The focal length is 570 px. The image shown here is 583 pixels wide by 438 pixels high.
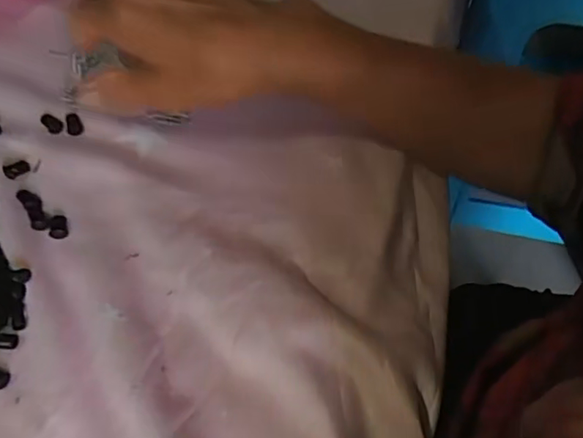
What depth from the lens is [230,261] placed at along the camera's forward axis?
0.319 m

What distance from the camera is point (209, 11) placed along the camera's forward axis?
12.99 inches

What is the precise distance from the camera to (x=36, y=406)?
0.284 meters

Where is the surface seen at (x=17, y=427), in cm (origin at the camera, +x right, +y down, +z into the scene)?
(-13.0, 10.1, 27.9)

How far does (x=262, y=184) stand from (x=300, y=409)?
5.81 inches

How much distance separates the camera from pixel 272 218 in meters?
0.346

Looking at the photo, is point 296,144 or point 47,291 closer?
point 47,291

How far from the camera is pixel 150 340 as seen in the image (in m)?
0.299

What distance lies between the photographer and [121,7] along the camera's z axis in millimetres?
332

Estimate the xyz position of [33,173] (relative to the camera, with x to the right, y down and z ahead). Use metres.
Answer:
(-0.158, -0.026, 0.378)

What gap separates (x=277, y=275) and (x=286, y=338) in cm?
4.2

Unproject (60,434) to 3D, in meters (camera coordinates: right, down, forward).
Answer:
(-0.109, 0.103, 0.275)

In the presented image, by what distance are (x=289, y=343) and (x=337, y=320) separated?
2.7 cm

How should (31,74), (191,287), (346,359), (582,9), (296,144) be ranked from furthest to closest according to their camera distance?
(582,9), (31,74), (296,144), (191,287), (346,359)

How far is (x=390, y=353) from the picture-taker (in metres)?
0.282

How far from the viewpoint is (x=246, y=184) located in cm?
36.2

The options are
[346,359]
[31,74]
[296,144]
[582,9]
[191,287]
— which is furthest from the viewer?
[582,9]

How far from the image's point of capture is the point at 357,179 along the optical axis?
0.359 m

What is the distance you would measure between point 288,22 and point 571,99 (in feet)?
0.538

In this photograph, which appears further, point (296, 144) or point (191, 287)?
point (296, 144)

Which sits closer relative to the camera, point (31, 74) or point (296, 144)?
point (296, 144)

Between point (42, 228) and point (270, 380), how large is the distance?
17.0cm

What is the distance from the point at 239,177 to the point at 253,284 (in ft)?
0.282
